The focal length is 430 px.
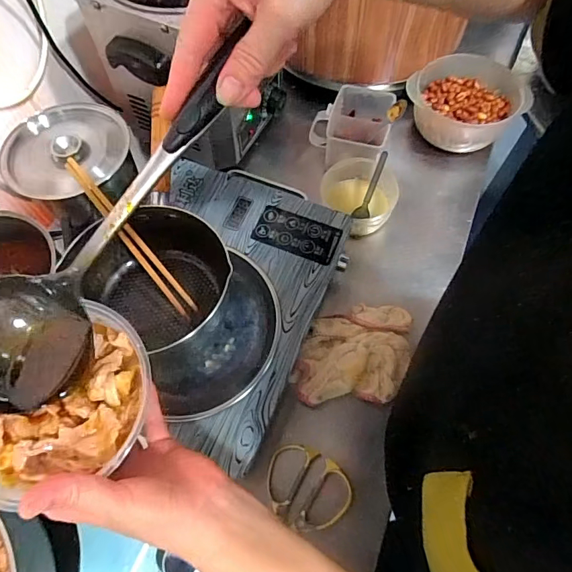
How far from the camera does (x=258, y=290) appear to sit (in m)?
0.543

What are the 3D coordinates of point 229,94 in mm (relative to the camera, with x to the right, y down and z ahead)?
(-34, -114, 258)

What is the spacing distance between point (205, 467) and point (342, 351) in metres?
0.274

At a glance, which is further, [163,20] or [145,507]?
[163,20]

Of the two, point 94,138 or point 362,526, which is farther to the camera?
point 94,138

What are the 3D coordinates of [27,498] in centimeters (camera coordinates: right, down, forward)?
(-14.7, 12.1, 24.4)

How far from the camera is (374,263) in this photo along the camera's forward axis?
63.9 centimetres

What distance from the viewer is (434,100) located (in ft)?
2.327

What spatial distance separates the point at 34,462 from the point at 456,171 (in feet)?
2.262

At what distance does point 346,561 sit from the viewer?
17.98 inches

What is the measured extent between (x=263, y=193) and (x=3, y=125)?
379mm

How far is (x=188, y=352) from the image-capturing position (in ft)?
1.659

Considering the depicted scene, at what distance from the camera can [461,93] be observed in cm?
70.8

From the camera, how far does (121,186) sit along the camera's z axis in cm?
64.0

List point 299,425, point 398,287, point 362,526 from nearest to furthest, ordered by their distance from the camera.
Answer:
point 362,526 → point 299,425 → point 398,287

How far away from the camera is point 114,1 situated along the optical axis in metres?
0.497

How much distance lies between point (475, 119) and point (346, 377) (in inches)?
18.33

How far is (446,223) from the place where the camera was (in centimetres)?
65.5

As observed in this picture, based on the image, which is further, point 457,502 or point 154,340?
point 154,340

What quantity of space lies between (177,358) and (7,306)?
23.1 cm

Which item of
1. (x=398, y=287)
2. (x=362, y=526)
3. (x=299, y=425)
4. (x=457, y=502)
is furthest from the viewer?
(x=398, y=287)

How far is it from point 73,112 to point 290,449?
1.838 ft

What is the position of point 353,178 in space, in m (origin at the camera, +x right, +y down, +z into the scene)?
(0.105, -0.167, 0.671)
